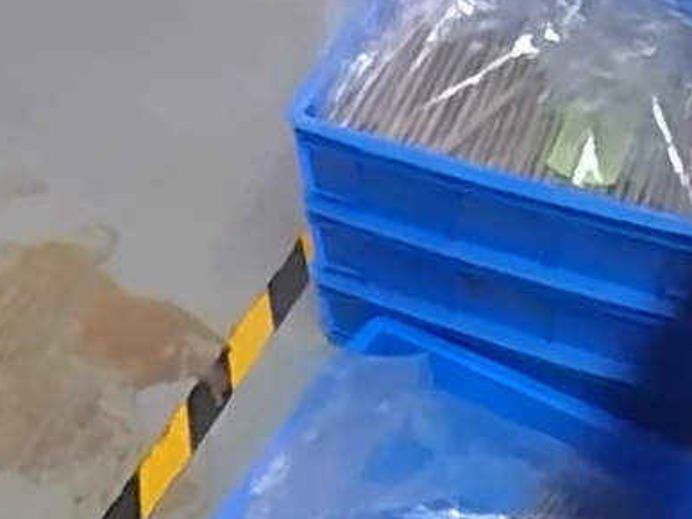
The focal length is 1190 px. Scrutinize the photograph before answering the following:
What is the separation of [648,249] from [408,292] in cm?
26.8

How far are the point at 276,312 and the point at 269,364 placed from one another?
5.7cm

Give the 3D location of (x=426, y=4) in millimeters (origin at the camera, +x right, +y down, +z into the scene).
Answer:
(72, -229, 1060)

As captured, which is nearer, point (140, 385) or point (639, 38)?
point (639, 38)

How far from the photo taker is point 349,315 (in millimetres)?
1198

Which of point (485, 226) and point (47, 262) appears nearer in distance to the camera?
point (485, 226)

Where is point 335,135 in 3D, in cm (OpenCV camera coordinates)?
(-0.9, -10.5, 100.1)

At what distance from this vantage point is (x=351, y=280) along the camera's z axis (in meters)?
1.16

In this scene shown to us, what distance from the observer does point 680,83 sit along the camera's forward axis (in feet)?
3.19

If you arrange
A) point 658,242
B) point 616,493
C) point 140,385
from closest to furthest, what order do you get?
point 658,242
point 616,493
point 140,385

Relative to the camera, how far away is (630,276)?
977 mm

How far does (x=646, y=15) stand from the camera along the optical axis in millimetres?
1037

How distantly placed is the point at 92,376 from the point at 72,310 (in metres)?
0.10

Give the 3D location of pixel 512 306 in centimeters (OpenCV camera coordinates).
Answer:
(15.1, 4.3, 107.6)

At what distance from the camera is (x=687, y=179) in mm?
918

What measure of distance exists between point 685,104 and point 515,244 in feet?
0.60

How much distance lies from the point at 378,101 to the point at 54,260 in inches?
19.11

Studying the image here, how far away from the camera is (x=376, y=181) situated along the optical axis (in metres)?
1.03

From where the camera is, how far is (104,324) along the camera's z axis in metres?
1.27

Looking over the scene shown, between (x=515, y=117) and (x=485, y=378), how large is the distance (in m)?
0.24

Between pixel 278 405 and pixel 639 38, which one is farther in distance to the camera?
pixel 278 405

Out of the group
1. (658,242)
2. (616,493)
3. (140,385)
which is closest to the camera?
(658,242)

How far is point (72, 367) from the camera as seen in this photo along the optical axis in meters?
1.23
